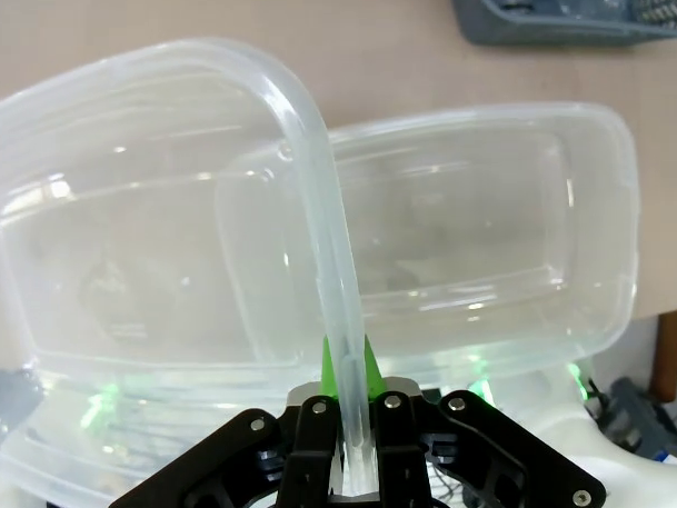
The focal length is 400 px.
is the camera less than 19 cm away from the surface at (474, 231)
(Y/N)
Answer: N
I'd like the distance from the camera to the surface at (167, 23).
Answer: Approximately 34.0 cm
Who's farther from the camera here, the surface at (450, 157) or the surface at (660, 434)?
Answer: The surface at (660, 434)
What is the depth value of the surface at (399, 90)?
Answer: Approximately 34.4 cm
Now find how far the surface at (474, 231) is from the surface at (626, 33).
Answer: Approximately 23.9 cm
If I'm looking through this camera, how far away is the surface at (626, 33)?
Answer: Approximately 23.7 cm
Distance of the surface at (655, 307) from camera < 90 cm? (Y/N)
Answer: Y
